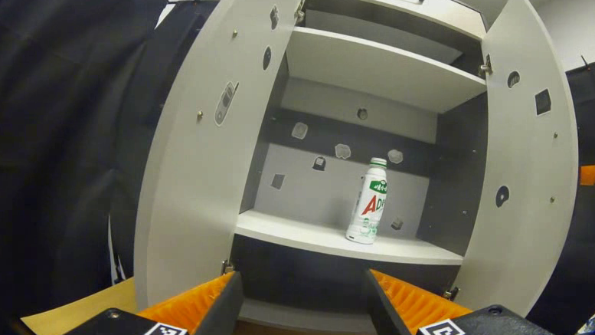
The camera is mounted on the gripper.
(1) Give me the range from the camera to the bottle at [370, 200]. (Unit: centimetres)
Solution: 47.4 centimetres.
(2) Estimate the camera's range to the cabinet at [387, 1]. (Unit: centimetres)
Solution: 42.1 centimetres.
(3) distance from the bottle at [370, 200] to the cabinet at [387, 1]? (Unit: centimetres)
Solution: 52.2 centimetres.
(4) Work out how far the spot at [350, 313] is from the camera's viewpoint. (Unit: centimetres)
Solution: 48.7 centimetres.
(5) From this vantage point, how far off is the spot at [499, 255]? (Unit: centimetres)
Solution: 28.7 centimetres.
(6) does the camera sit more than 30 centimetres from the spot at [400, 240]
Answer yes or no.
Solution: Yes.
